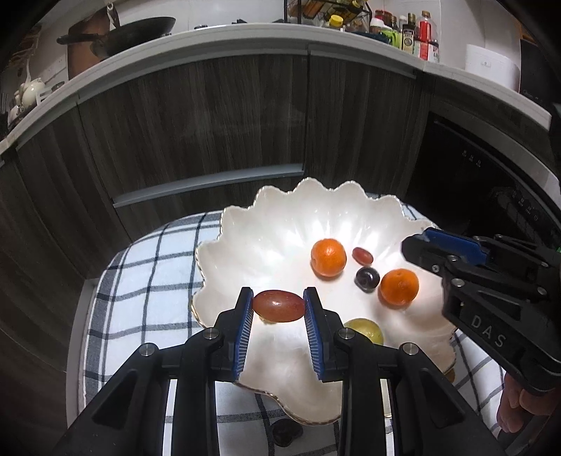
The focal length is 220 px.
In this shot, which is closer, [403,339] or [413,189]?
[403,339]

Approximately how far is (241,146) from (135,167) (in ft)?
0.967

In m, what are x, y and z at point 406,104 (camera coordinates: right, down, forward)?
(0.396, -0.415, 0.478)

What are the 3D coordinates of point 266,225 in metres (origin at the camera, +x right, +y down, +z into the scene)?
(-0.015, -0.018, 0.274)

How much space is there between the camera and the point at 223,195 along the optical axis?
1.939ft

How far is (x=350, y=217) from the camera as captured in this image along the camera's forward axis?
0.290 meters

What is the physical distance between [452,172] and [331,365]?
0.665 metres

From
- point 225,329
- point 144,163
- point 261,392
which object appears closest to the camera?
point 225,329

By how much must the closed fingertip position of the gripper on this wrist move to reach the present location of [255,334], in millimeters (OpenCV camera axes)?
(-22, 58, 65)

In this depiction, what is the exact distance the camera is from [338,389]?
0.150 metres

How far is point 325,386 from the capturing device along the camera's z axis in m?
0.158

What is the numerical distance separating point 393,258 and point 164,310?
298 millimetres

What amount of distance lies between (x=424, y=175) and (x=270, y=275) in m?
0.636

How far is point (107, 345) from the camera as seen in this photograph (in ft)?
0.570

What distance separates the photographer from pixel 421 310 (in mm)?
197

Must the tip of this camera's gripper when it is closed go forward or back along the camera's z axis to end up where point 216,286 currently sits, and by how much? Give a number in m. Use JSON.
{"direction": "forward", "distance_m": 0.070}

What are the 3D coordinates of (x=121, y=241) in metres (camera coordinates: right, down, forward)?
(-0.541, 0.007, 0.603)

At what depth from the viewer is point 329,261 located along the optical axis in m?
0.229

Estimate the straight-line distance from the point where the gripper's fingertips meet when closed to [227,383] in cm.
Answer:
12.0

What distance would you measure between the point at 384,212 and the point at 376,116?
1.369ft

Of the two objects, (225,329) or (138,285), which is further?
(138,285)

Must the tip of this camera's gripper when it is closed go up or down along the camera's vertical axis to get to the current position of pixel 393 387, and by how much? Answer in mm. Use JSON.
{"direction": "down", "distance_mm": 19}

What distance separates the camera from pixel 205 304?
172 millimetres

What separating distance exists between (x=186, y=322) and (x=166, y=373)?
0.170m

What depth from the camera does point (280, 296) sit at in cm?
11.4

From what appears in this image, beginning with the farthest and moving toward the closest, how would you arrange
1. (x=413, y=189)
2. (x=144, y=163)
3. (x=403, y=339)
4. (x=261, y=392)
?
(x=413, y=189) → (x=144, y=163) → (x=403, y=339) → (x=261, y=392)

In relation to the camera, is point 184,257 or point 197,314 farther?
point 184,257
